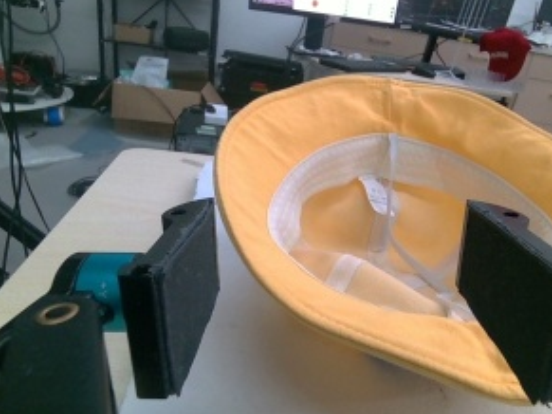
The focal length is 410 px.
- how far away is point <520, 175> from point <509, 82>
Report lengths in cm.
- about 170.8 centimetres
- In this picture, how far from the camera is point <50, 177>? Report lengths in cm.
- about 186.1 centimetres
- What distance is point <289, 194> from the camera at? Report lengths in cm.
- about 23.3 centimetres
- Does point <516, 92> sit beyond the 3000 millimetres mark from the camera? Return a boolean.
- false
